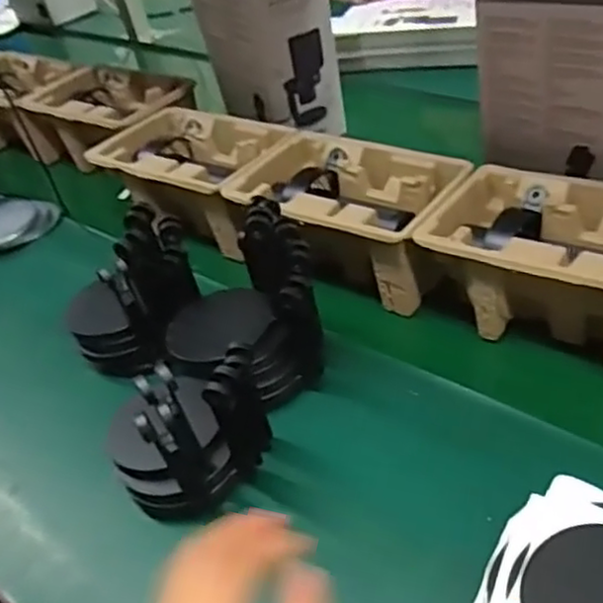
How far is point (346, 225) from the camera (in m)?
0.673
